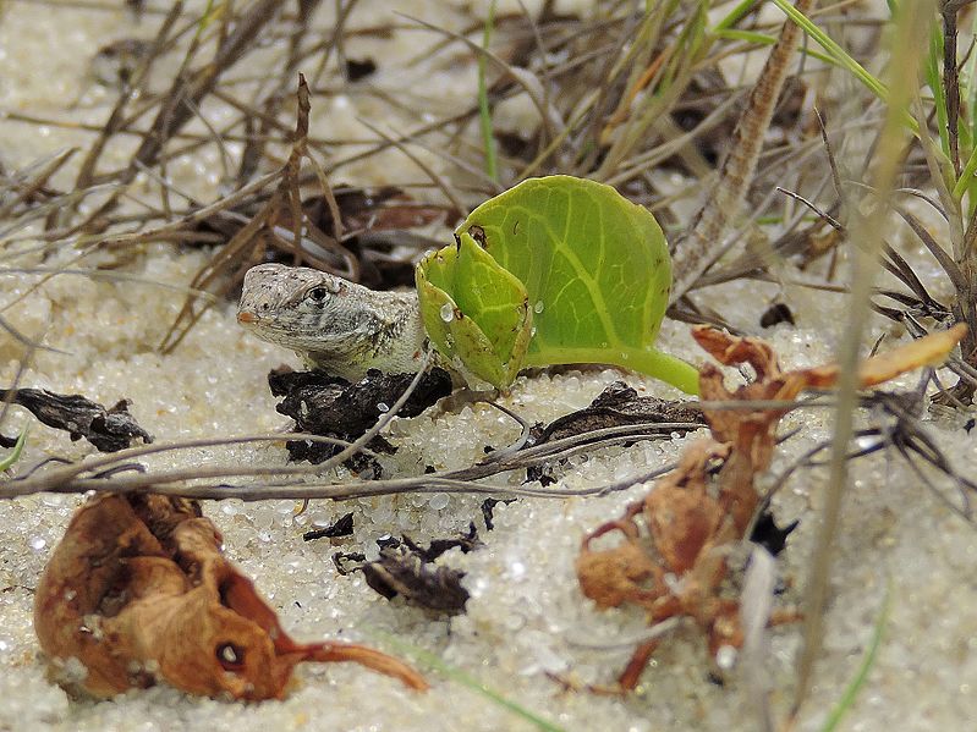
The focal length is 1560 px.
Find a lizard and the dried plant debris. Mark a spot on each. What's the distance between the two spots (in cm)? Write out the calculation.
Lizard: pixel (333, 320), depth ≈ 18.5 cm
Dried plant debris: pixel (166, 607), depth ≈ 14.7 cm
Difference across the image ≈ 3.1 cm
Depth difference = 18.5 − 14.7 = 3.8 cm
Straight-line distance = √(difference across the image² + depth difference²) = √(3.1² + 3.8²) = 4.9 cm
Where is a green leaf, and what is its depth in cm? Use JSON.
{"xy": [559, 279], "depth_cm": 18.5}
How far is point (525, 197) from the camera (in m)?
0.179
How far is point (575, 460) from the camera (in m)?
0.178
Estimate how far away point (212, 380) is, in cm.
21.4
